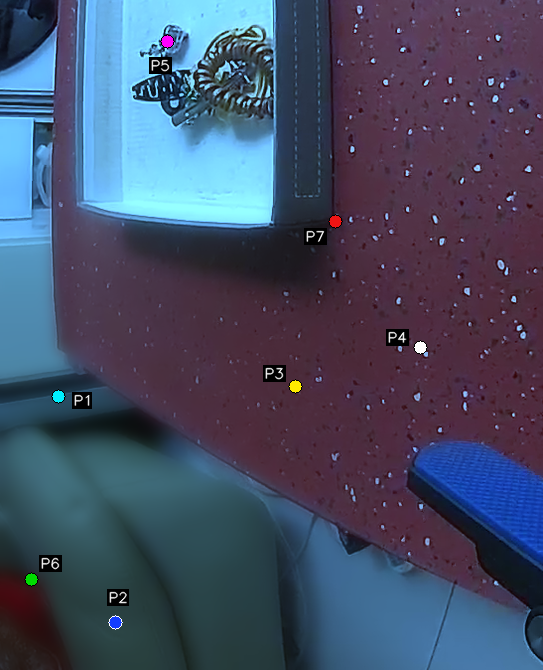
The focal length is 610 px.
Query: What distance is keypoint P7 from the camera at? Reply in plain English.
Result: The distance between the lens and keypoint P7 is 28.1 cm.
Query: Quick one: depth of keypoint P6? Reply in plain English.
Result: The scene depth at keypoint P6 is 122.2 cm.
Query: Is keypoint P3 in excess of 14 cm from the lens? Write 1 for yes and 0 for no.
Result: 1
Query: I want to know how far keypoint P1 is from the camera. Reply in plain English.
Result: The scene depth at keypoint P1 is 115.1 cm.
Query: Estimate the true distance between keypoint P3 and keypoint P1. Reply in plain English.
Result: The direct distance between keypoint P3 and keypoint P1 works out to 93.3 cm.
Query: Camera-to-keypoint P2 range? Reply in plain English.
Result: Along the camera's viewing axis, keypoint P2 is 90.8 cm out.
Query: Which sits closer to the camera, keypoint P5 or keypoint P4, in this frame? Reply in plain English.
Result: Depth-wise, of keypoint P5 and keypoint P4, the nearer is keypoint P4.
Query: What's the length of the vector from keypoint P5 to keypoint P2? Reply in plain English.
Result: A string stretched from keypoint P5 to keypoint P2 would measure 89.0 cm.
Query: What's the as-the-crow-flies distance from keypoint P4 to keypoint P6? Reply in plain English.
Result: The segment joining keypoint P4 and keypoint P6 has a length of 125.5 cm.
